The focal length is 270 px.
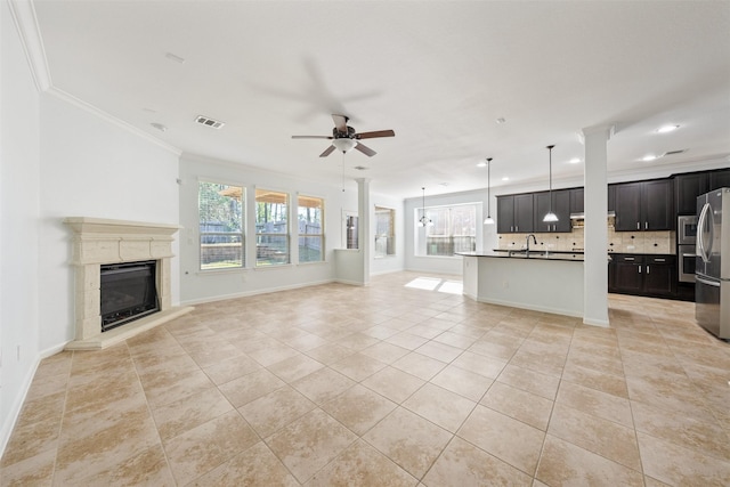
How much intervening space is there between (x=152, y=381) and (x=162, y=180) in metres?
3.48

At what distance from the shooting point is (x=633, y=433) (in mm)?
1779

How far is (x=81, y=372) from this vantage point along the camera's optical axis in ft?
8.57

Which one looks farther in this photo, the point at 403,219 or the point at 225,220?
the point at 403,219

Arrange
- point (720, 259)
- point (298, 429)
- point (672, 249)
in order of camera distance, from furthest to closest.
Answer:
point (672, 249), point (720, 259), point (298, 429)

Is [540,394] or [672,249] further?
[672,249]

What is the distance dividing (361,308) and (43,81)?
15.8 feet

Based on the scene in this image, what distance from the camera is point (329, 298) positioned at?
5.78 m

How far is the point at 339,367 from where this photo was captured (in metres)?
2.69

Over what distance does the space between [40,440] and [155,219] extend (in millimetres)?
3453

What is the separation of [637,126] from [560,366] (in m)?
3.60

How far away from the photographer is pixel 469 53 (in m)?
2.31

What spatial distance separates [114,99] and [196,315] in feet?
10.5

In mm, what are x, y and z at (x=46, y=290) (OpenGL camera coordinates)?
(-3513, -515, -2943)

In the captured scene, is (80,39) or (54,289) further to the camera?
(54,289)

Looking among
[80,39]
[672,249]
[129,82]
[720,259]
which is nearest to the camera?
[80,39]

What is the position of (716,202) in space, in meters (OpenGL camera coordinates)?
(4.64, 0.54, -3.52)

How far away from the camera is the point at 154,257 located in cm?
423

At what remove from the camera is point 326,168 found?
6.06m

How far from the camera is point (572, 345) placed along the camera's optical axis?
10.6ft

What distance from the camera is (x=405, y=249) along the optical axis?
10.5m

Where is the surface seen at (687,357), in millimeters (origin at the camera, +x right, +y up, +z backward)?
(3480, -1232, -2885)

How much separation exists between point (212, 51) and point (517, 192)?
26.2 ft
